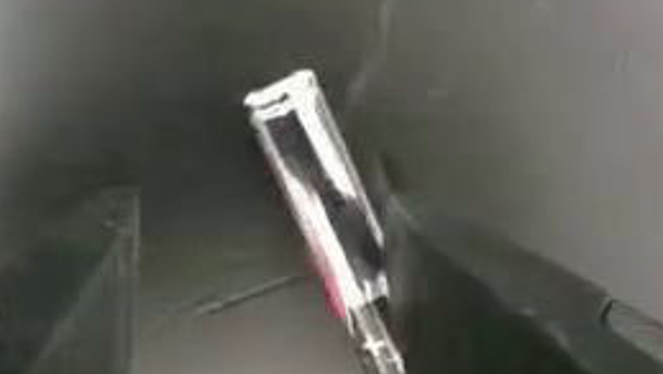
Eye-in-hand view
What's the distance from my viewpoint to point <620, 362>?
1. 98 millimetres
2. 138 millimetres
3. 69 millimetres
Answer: 3
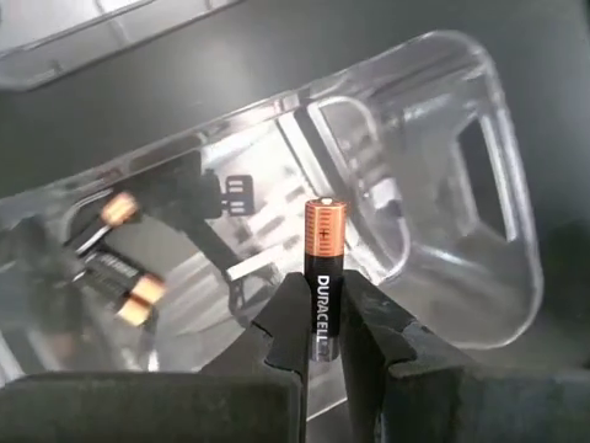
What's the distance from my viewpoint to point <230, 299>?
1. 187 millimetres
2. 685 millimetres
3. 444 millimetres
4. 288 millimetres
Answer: 4
